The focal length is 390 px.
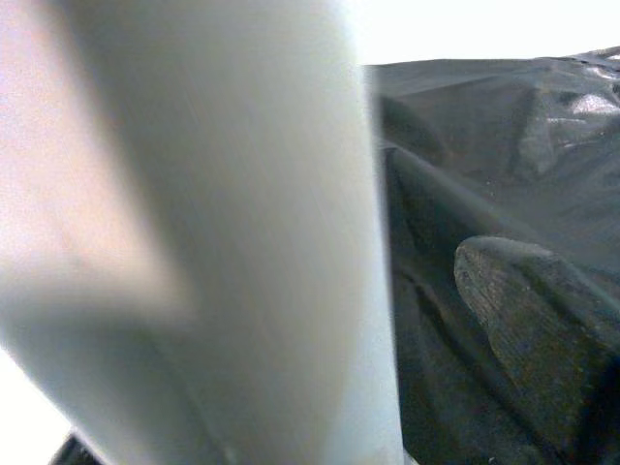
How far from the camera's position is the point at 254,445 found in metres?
0.113

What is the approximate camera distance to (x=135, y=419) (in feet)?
0.422

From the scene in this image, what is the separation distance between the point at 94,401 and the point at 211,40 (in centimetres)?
12.9

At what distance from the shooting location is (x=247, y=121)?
5.06 inches

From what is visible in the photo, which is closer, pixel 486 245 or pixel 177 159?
pixel 486 245

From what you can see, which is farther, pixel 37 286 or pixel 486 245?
pixel 37 286

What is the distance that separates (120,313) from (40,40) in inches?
3.60

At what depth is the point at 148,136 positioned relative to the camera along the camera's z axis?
13.1 centimetres

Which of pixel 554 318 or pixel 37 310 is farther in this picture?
pixel 37 310

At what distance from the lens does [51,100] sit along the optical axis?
124 mm

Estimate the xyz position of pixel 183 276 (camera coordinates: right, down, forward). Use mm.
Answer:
(-47, 18, 144)

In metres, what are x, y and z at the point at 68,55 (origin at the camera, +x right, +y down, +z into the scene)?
(-0.065, -0.046, 0.104)

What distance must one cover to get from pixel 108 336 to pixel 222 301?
44 millimetres

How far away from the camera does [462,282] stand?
0.095 metres

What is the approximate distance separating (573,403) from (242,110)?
0.357ft

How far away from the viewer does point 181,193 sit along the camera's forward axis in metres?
0.140

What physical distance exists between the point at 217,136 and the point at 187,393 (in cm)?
8.2

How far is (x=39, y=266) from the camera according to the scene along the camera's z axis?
150 mm

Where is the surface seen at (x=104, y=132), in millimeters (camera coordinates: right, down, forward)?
(-69, -32, 131)

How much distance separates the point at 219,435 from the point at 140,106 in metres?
0.104

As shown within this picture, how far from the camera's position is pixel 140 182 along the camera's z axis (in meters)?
0.136
